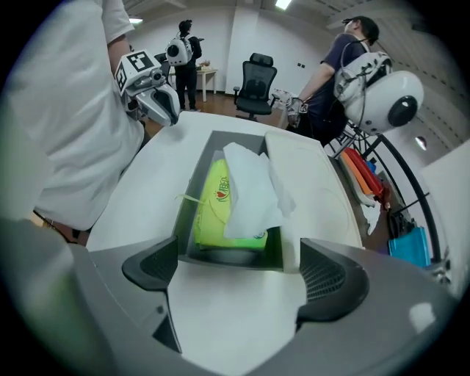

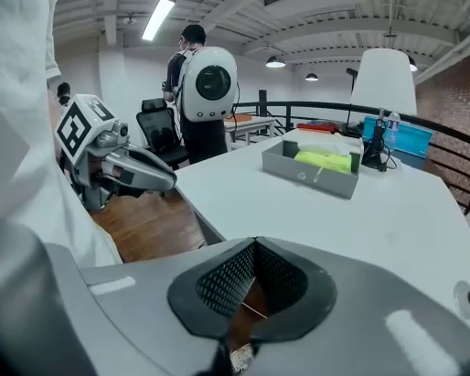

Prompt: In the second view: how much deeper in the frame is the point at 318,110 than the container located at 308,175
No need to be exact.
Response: 332 cm.

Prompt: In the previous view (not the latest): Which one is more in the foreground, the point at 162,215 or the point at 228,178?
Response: The closer one is the point at 228,178.

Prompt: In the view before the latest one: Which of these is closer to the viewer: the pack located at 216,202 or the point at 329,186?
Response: Closer: the pack located at 216,202

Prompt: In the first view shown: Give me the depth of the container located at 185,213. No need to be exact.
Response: I'd say 14 cm.

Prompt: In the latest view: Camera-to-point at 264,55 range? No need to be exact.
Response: I'd estimate 350 cm.

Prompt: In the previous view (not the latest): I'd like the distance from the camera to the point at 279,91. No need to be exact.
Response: Its depth is about 233 cm.

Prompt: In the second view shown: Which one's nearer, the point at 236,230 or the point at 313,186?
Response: The point at 236,230 sits closer.

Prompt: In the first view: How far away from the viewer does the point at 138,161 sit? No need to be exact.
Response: 23 cm from the camera.

